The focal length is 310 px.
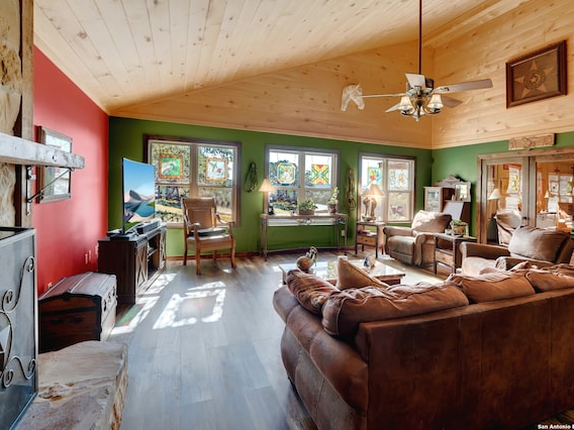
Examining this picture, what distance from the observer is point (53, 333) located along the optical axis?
250 centimetres

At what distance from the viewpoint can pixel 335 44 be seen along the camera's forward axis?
549cm

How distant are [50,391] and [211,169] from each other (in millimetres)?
4764

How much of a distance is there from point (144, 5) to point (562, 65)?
19.3ft

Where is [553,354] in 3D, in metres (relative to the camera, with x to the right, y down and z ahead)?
(1.44, 0.75, 1.62)

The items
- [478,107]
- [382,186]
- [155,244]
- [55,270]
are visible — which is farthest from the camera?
[382,186]

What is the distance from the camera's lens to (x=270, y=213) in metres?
6.21

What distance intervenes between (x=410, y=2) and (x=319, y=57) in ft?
6.01

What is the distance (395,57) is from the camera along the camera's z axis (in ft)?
22.6

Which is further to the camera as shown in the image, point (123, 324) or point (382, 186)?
point (382, 186)

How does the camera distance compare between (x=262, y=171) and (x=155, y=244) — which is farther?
(x=262, y=171)

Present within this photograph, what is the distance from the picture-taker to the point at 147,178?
172 inches

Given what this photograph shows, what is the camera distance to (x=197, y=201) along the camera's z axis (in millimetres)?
5401

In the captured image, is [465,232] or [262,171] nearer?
[465,232]

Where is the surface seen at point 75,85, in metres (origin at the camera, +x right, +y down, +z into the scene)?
(-2.41, -1.49, 3.69)

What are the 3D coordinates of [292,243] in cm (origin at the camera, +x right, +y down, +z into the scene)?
(13, 60, 651)

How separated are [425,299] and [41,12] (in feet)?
10.1

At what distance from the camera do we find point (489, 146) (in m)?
5.97

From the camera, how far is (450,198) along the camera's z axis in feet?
22.7

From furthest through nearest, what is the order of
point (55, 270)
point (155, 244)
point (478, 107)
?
point (478, 107) > point (155, 244) > point (55, 270)

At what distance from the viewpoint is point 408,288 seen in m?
1.55

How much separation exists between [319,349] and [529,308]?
1.10 metres

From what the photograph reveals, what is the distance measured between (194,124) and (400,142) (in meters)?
4.55
